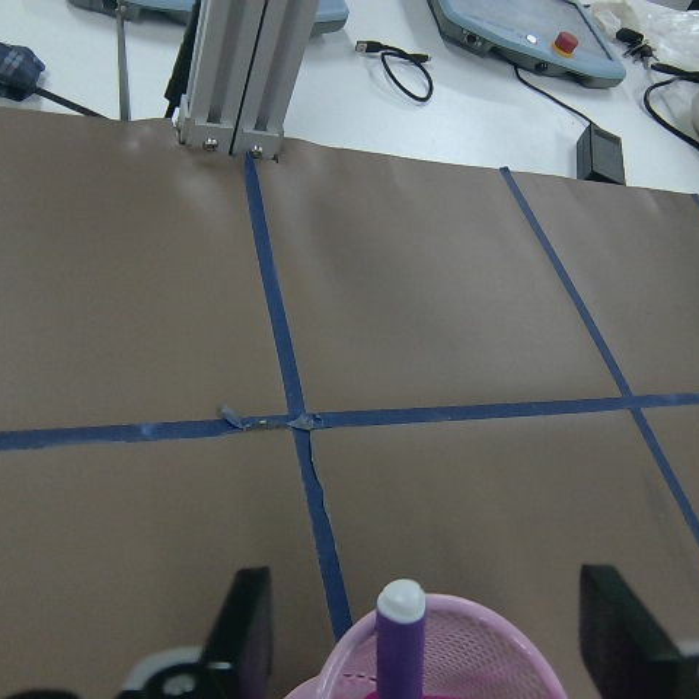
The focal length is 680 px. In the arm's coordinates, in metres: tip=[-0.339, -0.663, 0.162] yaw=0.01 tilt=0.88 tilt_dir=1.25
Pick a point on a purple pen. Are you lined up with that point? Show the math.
Purple pen: at (401, 603)
Where the gripper would land, going straight down: (339, 666)
Offset right in the picture ≈ 0.011 m
Offset up in the picture ≈ 0.013 m
Picture right, in the arm's axes = (cos(yaw), sin(yaw)) = (cos(0.01), sin(0.01)) = (1.000, 0.010)
Picture up, in the arm's axes = (-sin(yaw), cos(yaw)) = (-0.010, 1.000)
Move = offset right × picture right + offset up × picture up = 0.011 × (1.000, 0.010) + 0.013 × (-0.010, 1.000) = (0.011, 0.013) m
New position = tip + move = (-0.339, -0.663) + (0.011, 0.013) = (-0.328, -0.650) m
Length of the move = √(0.011² + 0.013²) = 0.017 m
Lined up (within 0.02 m)? 0.017 < 0.02, so yes
